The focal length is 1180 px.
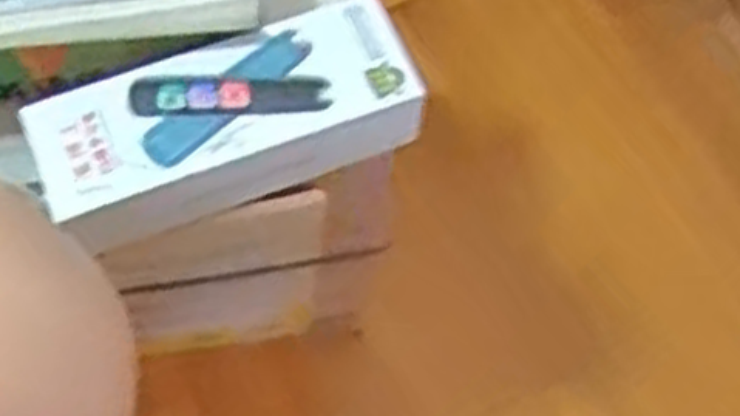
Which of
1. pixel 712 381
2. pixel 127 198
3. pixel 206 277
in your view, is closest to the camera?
pixel 127 198

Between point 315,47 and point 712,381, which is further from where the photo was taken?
point 712,381

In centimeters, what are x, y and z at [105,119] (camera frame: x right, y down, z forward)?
(-11.8, -4.0, 52.1)

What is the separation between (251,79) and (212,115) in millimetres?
25

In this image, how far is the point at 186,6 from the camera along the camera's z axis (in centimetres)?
54.0

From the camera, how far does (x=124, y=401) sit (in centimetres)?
33.6

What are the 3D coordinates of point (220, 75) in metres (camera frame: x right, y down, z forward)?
(-0.069, -0.061, 0.539)

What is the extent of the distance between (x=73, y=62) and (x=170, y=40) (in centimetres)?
5.2

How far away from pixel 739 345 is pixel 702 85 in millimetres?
194

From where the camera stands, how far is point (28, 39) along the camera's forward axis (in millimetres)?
522

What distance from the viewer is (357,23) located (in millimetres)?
549

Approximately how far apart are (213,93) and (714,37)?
1.610 ft

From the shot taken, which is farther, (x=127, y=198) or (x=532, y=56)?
(x=532, y=56)

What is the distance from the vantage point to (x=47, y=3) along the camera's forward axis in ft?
1.752

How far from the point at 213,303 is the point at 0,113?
0.533ft

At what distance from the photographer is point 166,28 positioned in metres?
0.537

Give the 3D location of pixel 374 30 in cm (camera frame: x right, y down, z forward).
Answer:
(0.2, -8.2, 54.7)

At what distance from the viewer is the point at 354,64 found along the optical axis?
1.781 ft

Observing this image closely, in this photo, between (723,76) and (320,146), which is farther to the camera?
(723,76)

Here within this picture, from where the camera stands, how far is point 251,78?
1.752 ft

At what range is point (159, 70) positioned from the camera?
534 millimetres

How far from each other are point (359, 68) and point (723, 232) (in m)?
0.424

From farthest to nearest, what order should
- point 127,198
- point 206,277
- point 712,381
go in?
point 712,381 → point 206,277 → point 127,198
